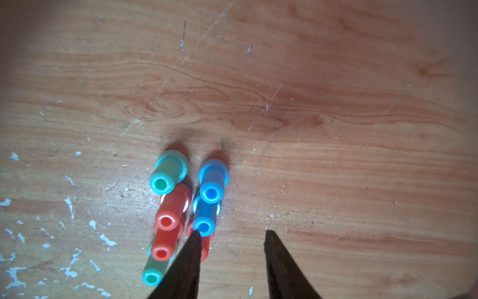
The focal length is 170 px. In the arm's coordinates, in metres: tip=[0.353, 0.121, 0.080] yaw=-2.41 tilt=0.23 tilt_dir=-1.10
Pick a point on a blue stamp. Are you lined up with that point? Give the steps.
Blue stamp: at (206, 217)
Where the gripper would land: (231, 185)
Offset right in the picture ≈ -0.019 m
Offset up in the picture ≈ -0.007 m
Picture right, in the arm's axes = (cos(yaw), sin(yaw)) = (cos(-2.41), sin(-2.41)) = (-0.744, -0.668)
Picture up, in the arm's axes = (-sin(yaw), cos(yaw)) = (0.668, -0.744)
Move = offset right · picture right + offset up · picture up = -0.019 · (-0.744, -0.668) + (-0.007) · (0.668, -0.744) = (0.009, 0.018) m
New position = tip + move = (0.353, 0.121) + (0.009, 0.018) = (0.362, 0.139) m
Length of the move = √(0.009² + 0.018²) = 0.02012 m
Lined up (within 0.02 m)? 0.02012 ≥ 0.02, so no
